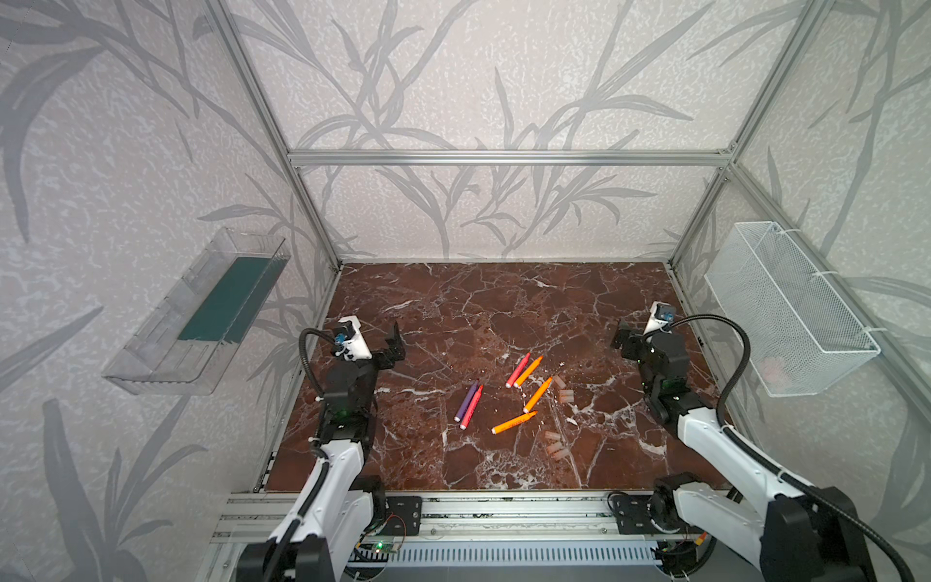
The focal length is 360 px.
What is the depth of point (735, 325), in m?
0.655
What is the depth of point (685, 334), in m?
1.055
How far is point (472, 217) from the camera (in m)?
1.150
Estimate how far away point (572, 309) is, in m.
1.113
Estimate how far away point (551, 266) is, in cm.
122.7
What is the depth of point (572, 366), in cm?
98.6
